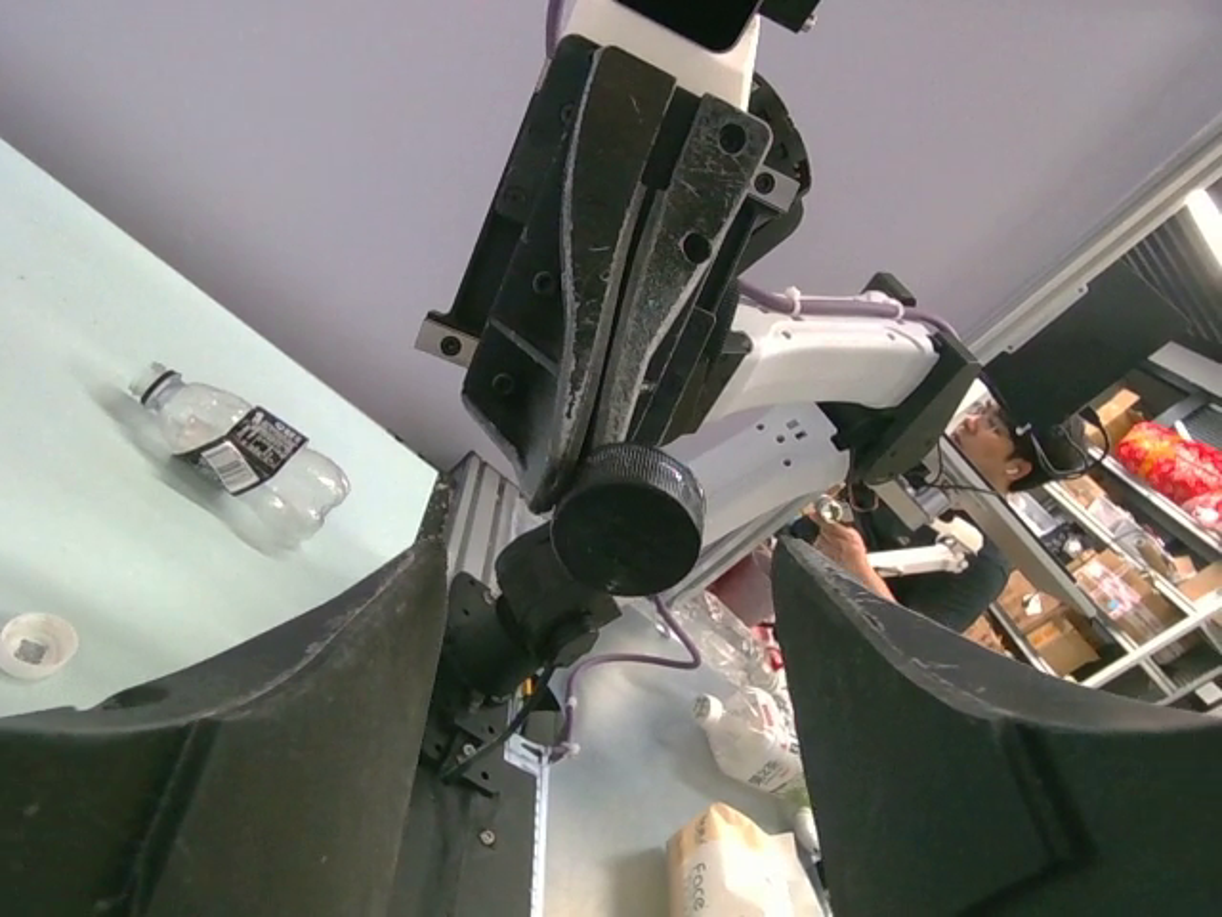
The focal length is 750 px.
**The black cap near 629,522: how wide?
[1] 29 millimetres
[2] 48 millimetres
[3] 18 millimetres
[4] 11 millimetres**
1

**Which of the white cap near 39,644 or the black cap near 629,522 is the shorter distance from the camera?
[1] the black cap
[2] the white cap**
1

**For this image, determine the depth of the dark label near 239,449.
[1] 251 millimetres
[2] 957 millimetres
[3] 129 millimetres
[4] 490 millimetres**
4

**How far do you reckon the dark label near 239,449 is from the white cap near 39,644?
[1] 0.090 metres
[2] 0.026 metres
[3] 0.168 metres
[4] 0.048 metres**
3

